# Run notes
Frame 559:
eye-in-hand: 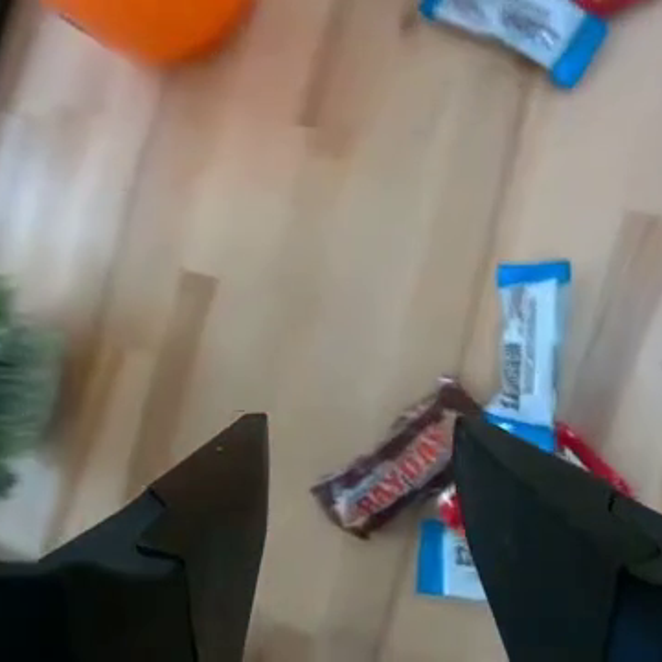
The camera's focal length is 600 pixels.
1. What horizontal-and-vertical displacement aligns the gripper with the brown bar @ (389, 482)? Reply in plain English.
1.1 inches right and 4.1 inches down, then it's aligned.
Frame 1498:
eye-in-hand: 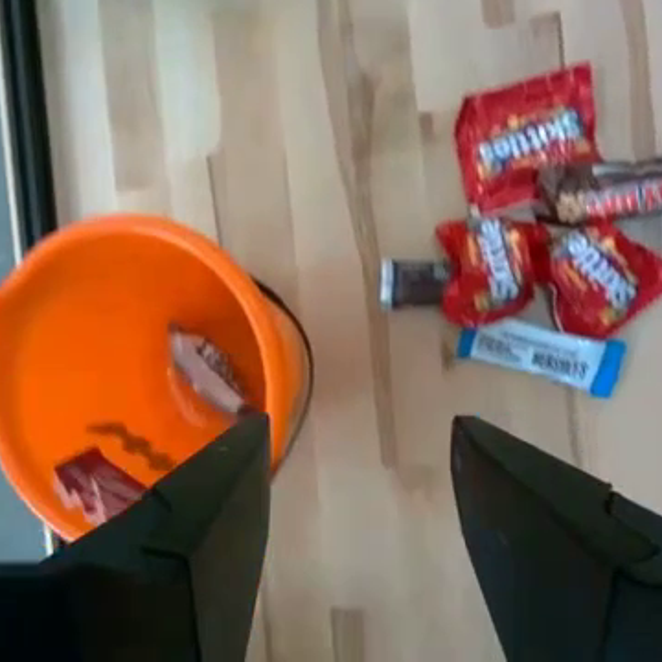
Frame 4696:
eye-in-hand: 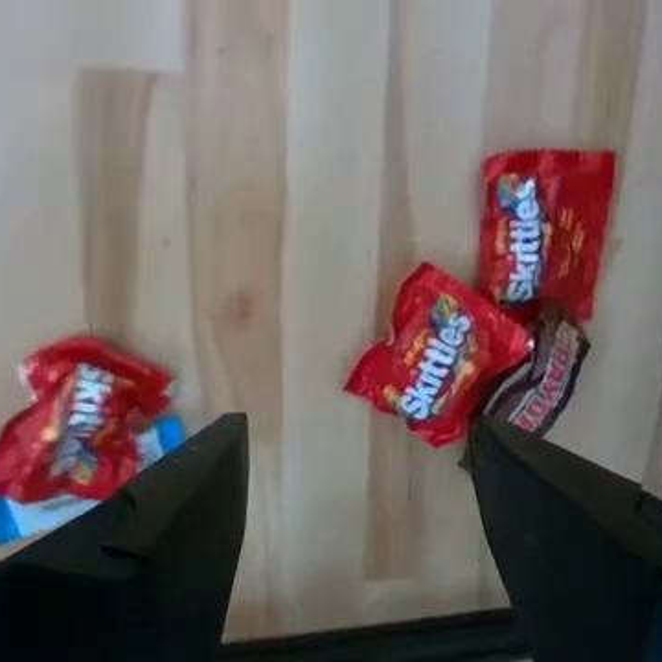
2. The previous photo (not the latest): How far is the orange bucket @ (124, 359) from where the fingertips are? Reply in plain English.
Close to 11.9 inches.
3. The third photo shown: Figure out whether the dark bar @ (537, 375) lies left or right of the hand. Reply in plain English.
I'm going with right.
